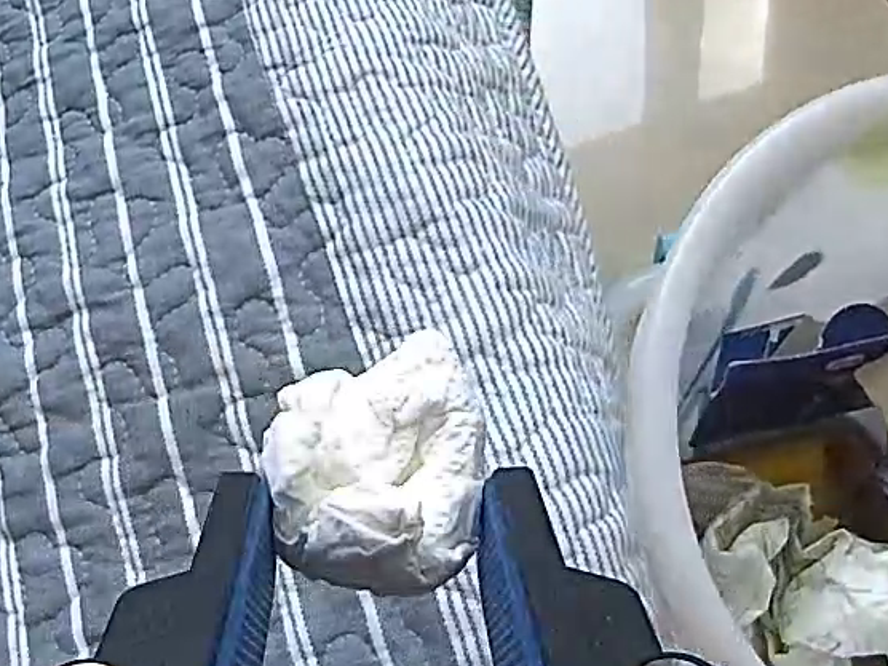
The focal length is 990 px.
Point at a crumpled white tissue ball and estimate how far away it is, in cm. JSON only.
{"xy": [372, 481], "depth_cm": 12.0}
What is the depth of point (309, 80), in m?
0.316
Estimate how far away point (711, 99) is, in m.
0.595
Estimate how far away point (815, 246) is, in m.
0.265
